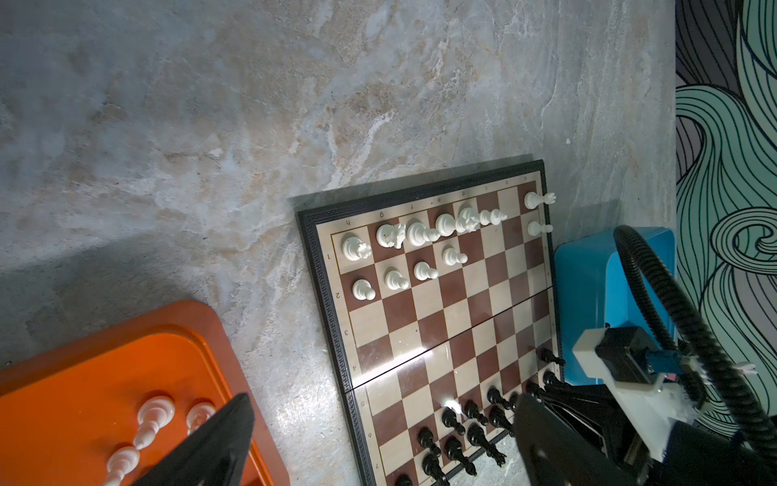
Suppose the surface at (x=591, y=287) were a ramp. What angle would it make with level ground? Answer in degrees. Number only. 88
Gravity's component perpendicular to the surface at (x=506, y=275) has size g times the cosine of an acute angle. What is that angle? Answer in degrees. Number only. 1
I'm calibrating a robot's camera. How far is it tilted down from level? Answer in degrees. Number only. 63
